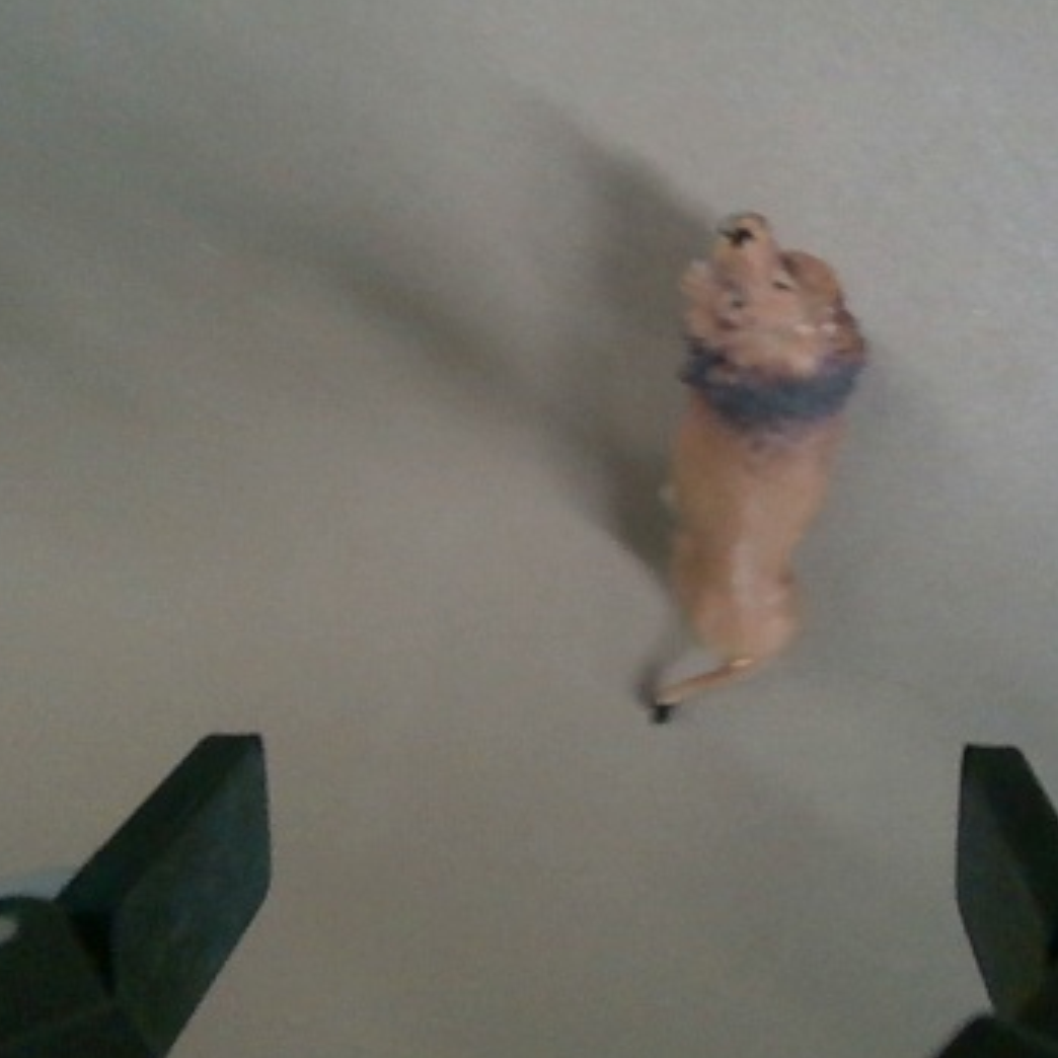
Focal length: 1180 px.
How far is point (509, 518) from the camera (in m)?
0.276
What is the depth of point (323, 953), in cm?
30.1
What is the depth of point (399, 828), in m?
0.294
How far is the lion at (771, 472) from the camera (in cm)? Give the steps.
True span ≈ 3.1 cm
Opposite edges: (669, 463), (829, 478)
Span in pixels = √((829 - 669)² + (478 - 463)²) = 161 px
Distance from the camera = focal length · true span / span in pixels = 1180 · 3.1 / 161 = 22.7 cm
